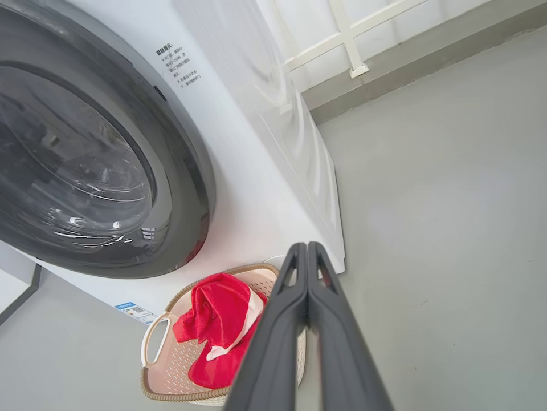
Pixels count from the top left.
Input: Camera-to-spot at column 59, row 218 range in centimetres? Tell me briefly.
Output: It's 53.6 centimeters away.
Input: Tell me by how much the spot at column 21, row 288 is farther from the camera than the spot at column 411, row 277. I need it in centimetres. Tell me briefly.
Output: by 105.1 centimeters
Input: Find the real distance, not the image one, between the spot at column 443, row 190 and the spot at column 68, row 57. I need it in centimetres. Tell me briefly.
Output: Close to 66.9 centimeters.
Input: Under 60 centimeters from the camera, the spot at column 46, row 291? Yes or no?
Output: No
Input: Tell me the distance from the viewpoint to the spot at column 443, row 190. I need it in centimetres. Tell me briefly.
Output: About 59.0 centimeters from the camera.
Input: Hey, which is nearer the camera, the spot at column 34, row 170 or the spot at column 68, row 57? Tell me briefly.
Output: The spot at column 68, row 57, I think.
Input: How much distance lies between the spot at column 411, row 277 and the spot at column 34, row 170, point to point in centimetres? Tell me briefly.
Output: About 71.7 centimeters.
